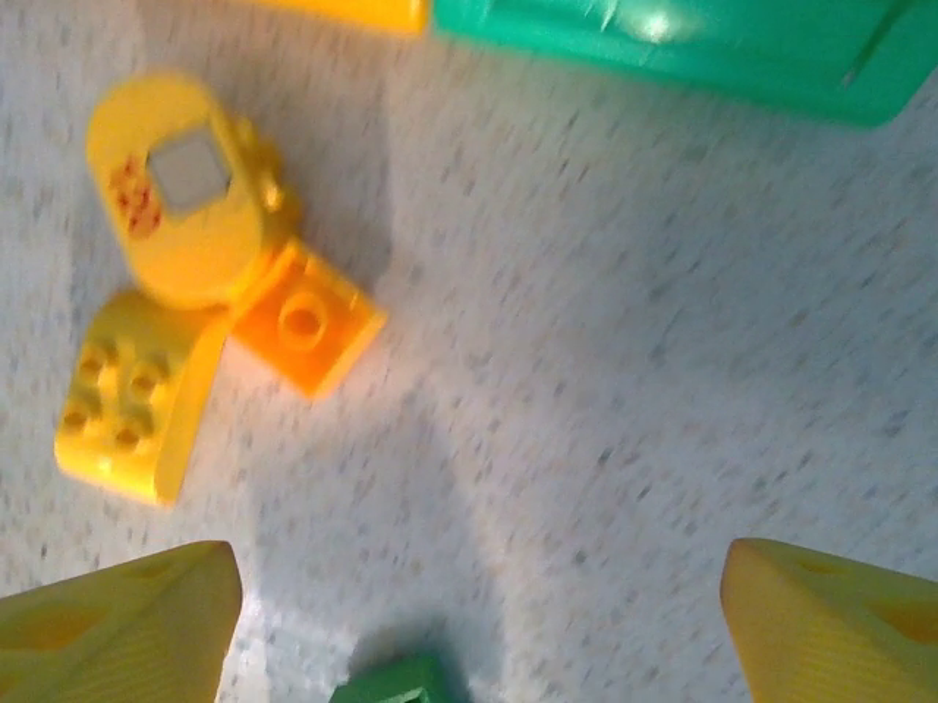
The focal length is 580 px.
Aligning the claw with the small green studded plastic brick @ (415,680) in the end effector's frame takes 2 cm to the left and 8 cm down.
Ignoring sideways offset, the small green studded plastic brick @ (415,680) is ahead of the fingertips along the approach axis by 4 cm.
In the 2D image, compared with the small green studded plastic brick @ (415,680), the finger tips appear higher.
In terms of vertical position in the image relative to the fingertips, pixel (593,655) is further down.
